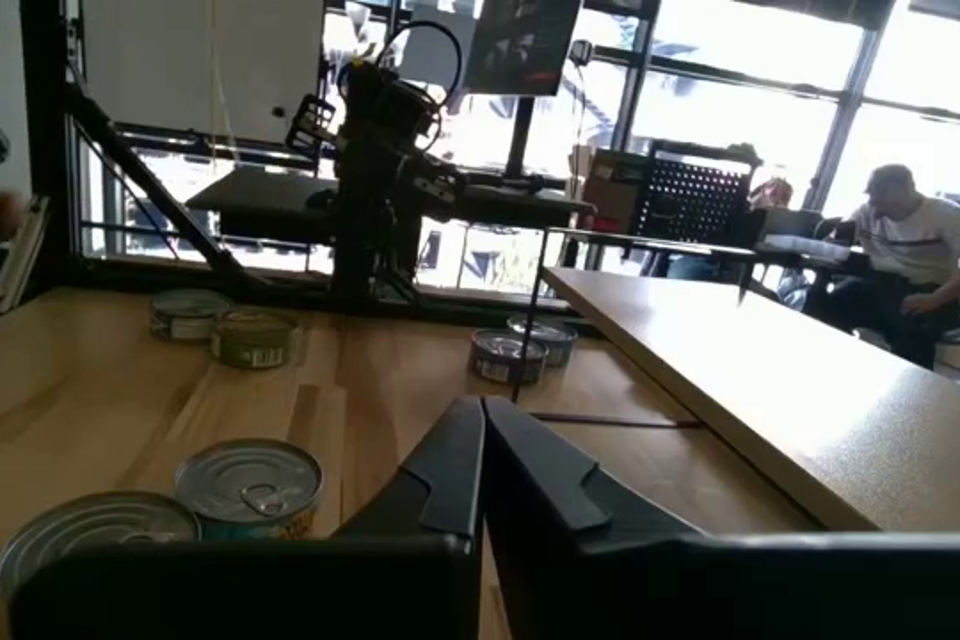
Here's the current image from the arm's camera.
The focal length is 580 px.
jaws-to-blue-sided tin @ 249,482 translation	11.8 cm to the left, 15.2 cm down, 18.8 cm forward
